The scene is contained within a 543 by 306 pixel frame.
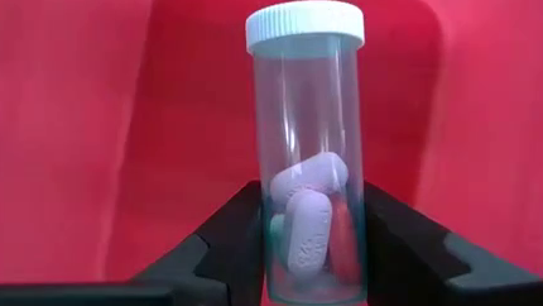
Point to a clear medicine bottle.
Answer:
(307,139)

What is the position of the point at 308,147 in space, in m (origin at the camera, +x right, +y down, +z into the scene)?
(0.008, -0.001, 0.086)

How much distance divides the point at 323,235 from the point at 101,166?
0.339 ft

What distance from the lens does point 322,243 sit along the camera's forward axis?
8.3 centimetres

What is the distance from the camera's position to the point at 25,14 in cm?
15.5

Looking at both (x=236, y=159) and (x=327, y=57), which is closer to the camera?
(x=327, y=57)

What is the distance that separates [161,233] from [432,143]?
0.104m

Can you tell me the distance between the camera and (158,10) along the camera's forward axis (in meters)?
0.151

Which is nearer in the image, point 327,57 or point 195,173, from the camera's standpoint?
point 327,57

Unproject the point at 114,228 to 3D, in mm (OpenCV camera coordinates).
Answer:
(-59, 28, 155)

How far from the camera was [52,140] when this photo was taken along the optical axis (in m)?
0.156

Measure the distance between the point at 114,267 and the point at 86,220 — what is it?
0.020m

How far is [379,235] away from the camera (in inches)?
3.24

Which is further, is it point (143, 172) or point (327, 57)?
point (143, 172)

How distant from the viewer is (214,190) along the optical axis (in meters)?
0.152

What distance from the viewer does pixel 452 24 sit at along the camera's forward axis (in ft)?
0.473

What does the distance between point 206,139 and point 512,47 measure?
0.116 metres

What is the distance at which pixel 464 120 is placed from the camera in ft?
0.476
